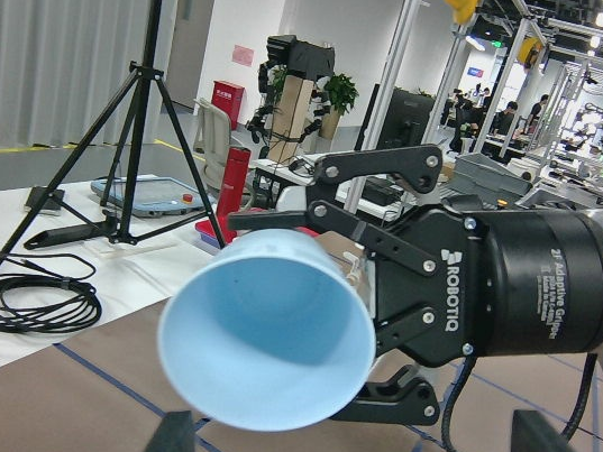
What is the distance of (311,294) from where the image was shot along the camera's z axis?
267mm

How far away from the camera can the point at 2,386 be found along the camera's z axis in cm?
62.6

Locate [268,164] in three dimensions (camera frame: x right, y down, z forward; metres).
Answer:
(-0.145, -0.276, 2.335)

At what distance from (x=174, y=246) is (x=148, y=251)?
0.264 ft

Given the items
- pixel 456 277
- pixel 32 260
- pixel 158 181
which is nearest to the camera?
pixel 456 277

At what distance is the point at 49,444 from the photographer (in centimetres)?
56.7

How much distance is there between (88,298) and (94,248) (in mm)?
234

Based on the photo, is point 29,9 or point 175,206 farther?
point 29,9

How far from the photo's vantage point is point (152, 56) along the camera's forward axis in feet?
3.42

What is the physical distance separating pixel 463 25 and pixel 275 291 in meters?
1.89

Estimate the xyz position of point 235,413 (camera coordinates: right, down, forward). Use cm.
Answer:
(-2.6, 7.4, 20.5)

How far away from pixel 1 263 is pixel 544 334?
38.36 inches

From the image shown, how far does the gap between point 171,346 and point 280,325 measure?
7.9 cm

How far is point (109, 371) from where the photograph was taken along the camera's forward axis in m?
0.70

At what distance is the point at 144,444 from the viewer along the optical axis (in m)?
0.60

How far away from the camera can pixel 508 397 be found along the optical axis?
0.90m

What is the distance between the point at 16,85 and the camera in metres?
3.67

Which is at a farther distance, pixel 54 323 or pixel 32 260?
pixel 32 260

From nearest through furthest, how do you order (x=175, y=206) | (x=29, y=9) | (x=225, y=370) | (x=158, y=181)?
1. (x=225, y=370)
2. (x=175, y=206)
3. (x=158, y=181)
4. (x=29, y=9)

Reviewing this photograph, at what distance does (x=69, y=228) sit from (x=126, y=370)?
1.895 feet

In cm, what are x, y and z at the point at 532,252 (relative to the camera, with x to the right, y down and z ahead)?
(10.6, 1.2, 23.5)

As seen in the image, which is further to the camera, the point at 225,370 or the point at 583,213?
the point at 583,213

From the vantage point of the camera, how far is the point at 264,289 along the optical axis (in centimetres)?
26.9
